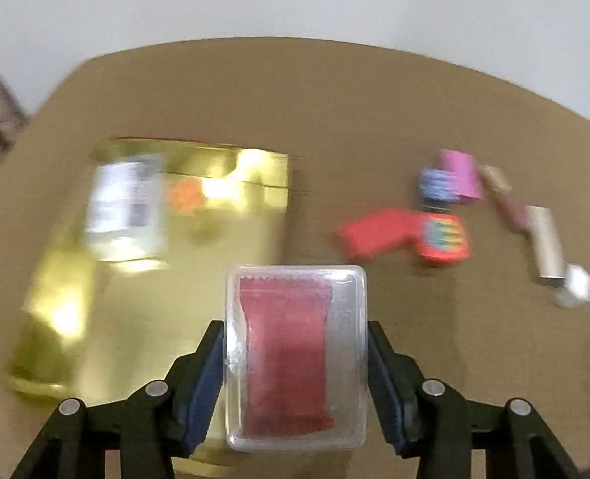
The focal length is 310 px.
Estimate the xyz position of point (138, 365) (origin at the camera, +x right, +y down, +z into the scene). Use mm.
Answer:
(-121, 97, 203)

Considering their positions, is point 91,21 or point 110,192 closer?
point 110,192

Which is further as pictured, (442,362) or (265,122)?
(265,122)

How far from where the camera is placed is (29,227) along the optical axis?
25.5 centimetres

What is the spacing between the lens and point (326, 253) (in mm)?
262

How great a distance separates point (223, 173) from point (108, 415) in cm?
23.0

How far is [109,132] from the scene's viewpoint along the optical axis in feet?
1.076

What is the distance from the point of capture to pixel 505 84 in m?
0.407

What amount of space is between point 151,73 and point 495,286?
0.532 meters

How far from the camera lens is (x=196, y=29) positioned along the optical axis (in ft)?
1.373

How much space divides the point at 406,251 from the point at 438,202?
2.74 inches

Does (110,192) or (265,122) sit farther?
(265,122)

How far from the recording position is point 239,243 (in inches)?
9.95

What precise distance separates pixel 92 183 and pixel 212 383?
0.967 feet

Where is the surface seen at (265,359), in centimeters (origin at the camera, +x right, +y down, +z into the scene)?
(-1.2, 4.9, 11.9)

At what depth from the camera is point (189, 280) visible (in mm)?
236

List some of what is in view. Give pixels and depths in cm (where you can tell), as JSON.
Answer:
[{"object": "red box", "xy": [376, 232], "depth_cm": 25.6}, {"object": "round red case", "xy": [444, 240], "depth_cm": 25.1}, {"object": "long cream box", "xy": [547, 242], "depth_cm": 26.3}, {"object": "clear plastic case", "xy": [297, 358]}, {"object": "open gold tin", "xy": [147, 270], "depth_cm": 23.7}, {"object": "pink block", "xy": [462, 174], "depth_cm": 28.8}]

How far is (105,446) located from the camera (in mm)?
60
